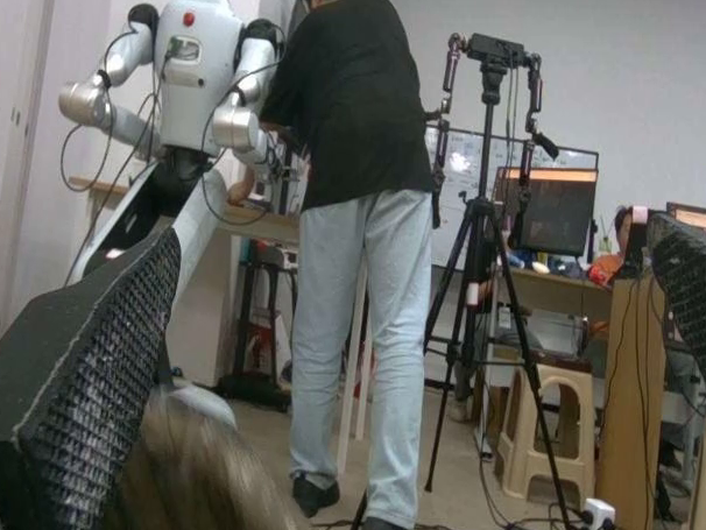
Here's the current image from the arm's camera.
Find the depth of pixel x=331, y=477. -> 1.73 m
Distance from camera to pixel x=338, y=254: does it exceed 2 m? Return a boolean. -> false
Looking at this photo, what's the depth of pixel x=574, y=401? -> 2.15 m
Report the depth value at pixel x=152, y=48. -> 1.73 m
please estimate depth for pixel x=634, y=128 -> 4.09 m
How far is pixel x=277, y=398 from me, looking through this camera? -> 2.71 m
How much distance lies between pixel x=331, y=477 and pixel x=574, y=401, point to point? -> 1.01 m
